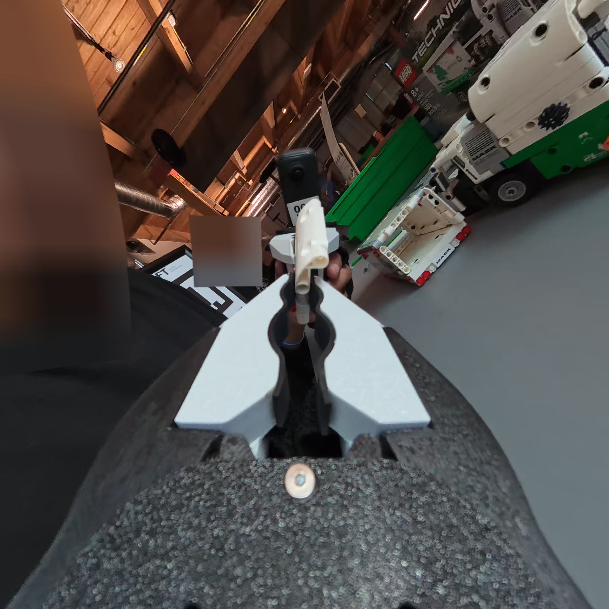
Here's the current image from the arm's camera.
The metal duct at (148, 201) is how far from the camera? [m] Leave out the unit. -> 3.309
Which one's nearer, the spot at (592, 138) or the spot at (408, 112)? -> spot at (592, 138)
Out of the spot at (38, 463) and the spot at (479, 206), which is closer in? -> spot at (38, 463)
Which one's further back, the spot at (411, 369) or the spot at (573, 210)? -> spot at (573, 210)
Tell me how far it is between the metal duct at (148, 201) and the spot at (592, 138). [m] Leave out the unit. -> 4.038
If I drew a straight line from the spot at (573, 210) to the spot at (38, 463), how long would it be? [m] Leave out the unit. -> 0.388
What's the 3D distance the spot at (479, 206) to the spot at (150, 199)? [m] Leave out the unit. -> 4.031
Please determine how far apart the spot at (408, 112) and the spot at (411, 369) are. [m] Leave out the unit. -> 5.849
